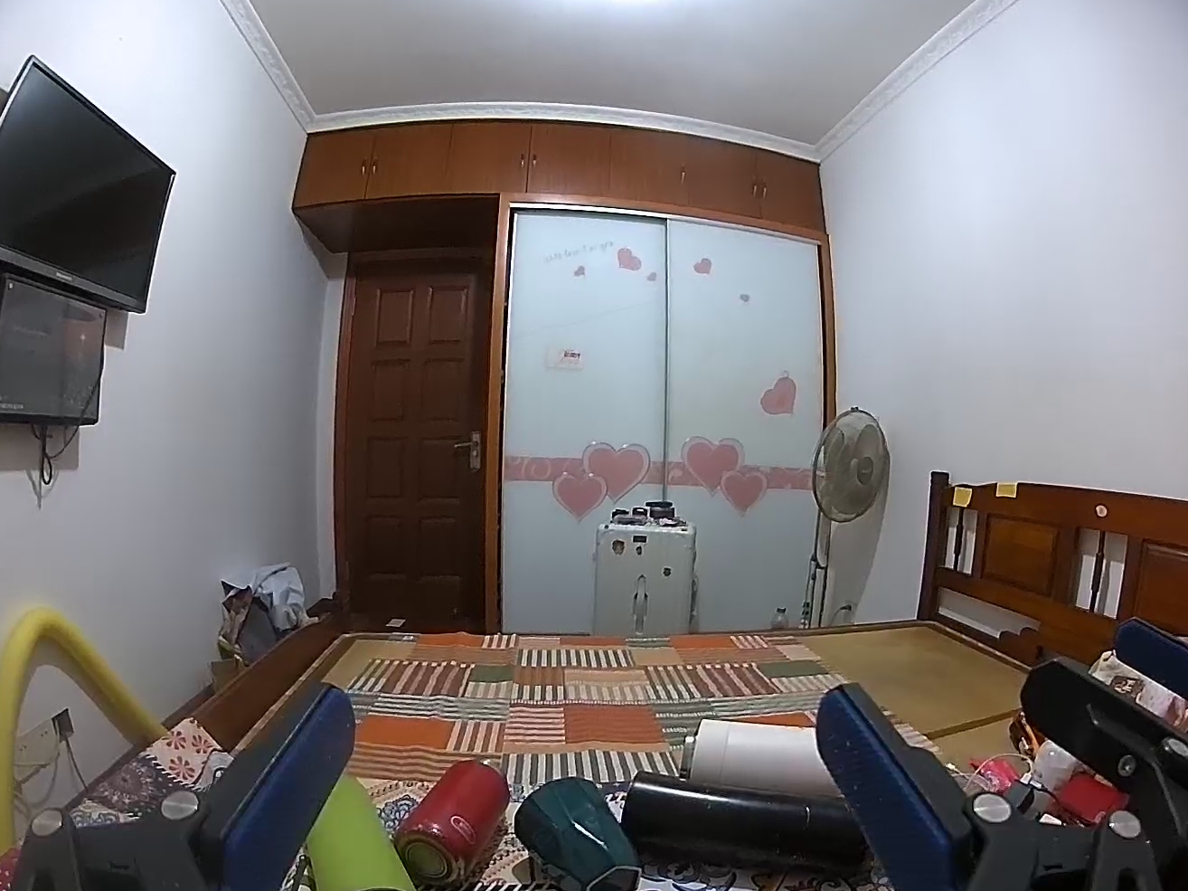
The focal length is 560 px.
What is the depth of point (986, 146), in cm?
113.9
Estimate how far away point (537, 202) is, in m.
2.188
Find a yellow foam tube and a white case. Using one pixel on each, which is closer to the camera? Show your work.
Yellow foam tube: at (135, 723), depth ~ 108.0 cm
White case: at (642, 563), depth ~ 204.3 cm
Compare the depths: 108.0 < 204.3
Closer to the camera: yellow foam tube
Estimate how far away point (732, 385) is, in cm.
239.5
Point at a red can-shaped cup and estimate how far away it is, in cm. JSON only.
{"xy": [447, 833], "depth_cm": 33.7}
